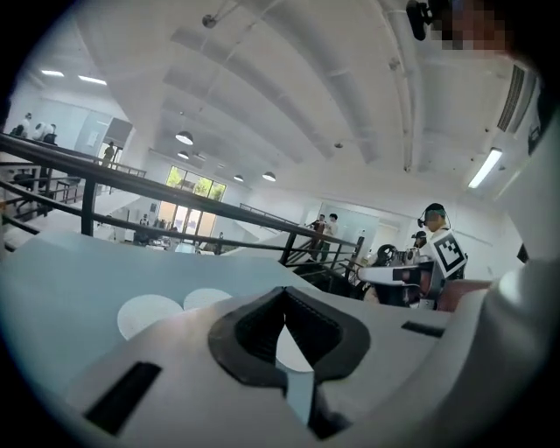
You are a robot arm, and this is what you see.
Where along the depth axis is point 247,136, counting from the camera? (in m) Approximately 4.526 metres.
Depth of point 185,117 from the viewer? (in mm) 3420 millimetres.
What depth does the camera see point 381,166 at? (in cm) I'd say 343.2 centimetres.
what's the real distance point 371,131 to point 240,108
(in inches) Somewhere around 144.1 inches.
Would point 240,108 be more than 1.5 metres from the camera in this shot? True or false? True.
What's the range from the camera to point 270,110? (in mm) Approximately 2982 millimetres.
